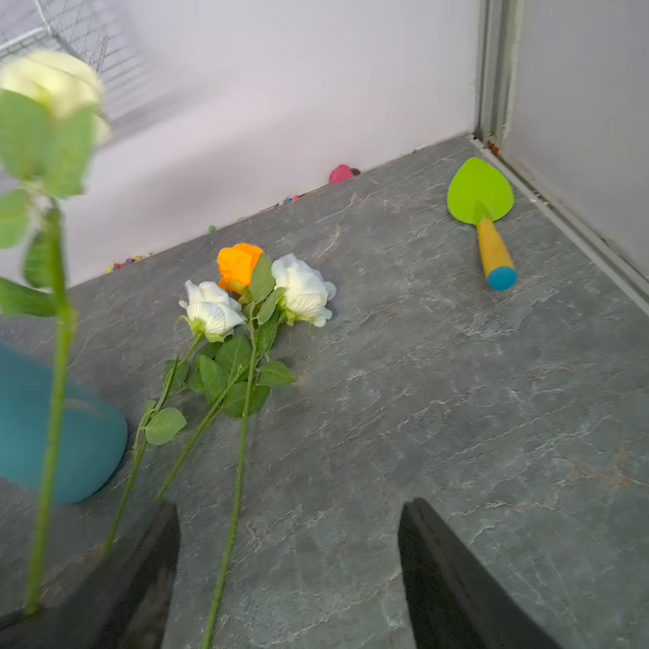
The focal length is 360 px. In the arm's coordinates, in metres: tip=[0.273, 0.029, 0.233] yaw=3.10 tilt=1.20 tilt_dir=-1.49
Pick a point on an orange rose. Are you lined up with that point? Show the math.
Orange rose: at (238, 264)
Where the gripper would land, going straight down: (382, 609)
Error right in the picture: about -0.113 m
Error up in the picture: about 0.312 m
Picture right, in the arm's axes = (cos(yaw), sin(yaw)) = (cos(3.10), sin(3.10)) = (-0.999, 0.042)
Picture up, in the arm's axes = (-sin(yaw), cos(yaw)) = (-0.042, -0.999)
Move = error right * picture right + error up * picture up = -0.113 * (-0.999, 0.042) + 0.312 * (-0.042, -0.999) = (0.100, -0.316) m
Target = tip + move = (0.273, 0.029) + (0.100, -0.316) = (0.373, -0.287) m
Distance to move = sqrt(0.100^2 + (-0.316)^2) = 0.331 m
Lined up (within 0.02 m)? 0.331 >= 0.02, so no
